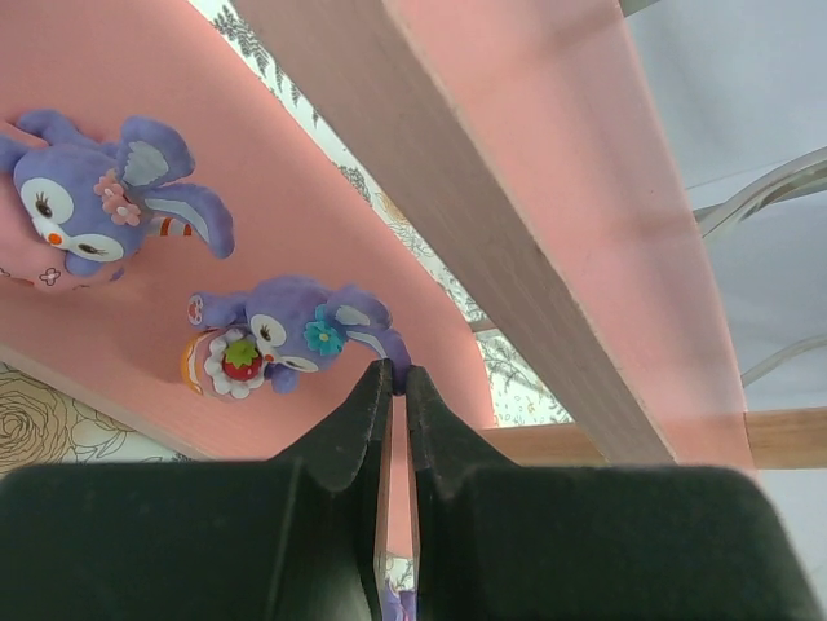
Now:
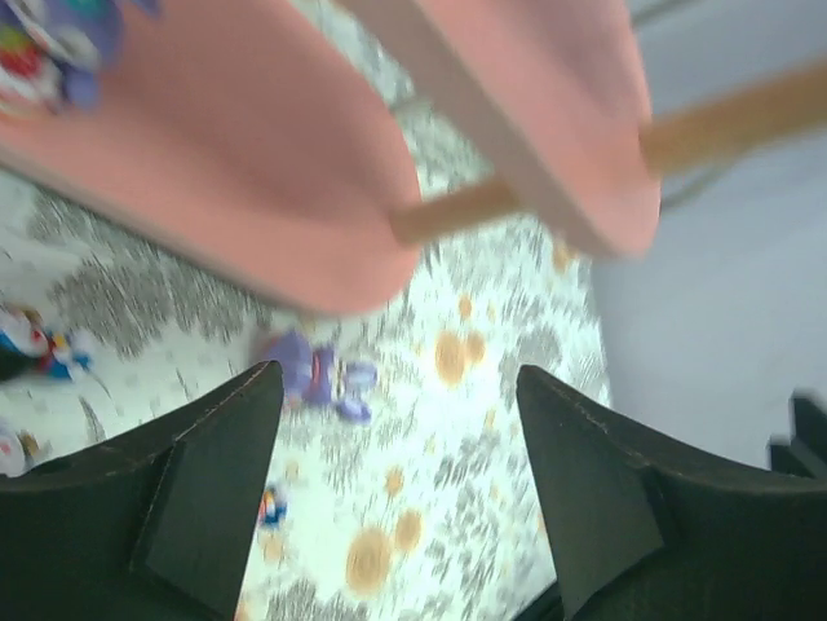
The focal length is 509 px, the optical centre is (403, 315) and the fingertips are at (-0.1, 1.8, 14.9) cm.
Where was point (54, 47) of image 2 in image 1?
[278, 362]
